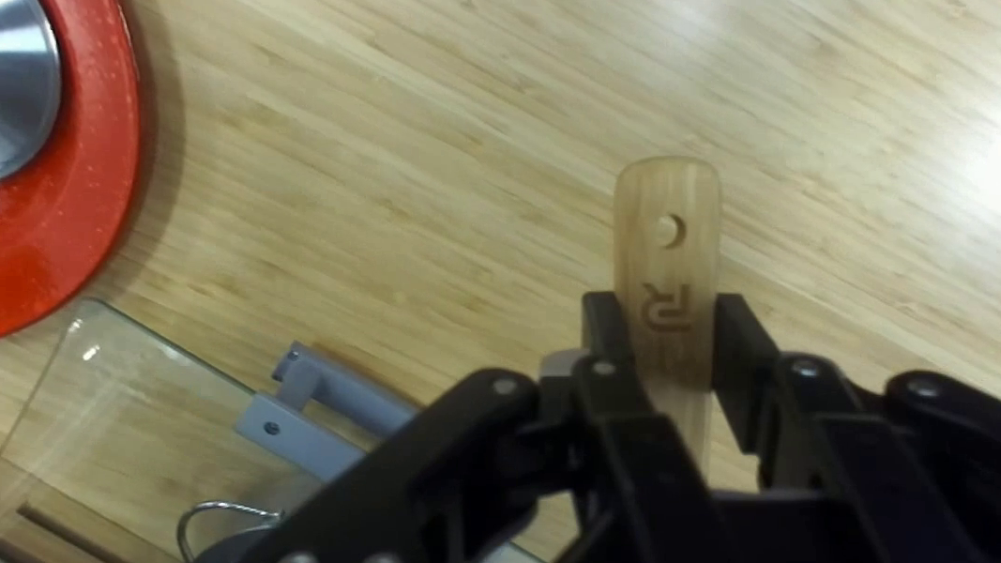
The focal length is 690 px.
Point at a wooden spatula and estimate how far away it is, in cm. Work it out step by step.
Location: (669, 186)
Opposite edges: (622, 312), (712, 315)
Apparent size = √((712 - 622)² + (315 - 312)²) = 90 px
Actual size ≈ 2.1 cm
Depth = focal length · actual size / apparent size = 690 · 2.1 / 90 = 16.1 cm
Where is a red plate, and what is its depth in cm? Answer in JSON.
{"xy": [31, 223], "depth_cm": 32.0}
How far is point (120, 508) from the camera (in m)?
0.39
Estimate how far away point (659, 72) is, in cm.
31.4
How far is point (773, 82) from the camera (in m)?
0.32
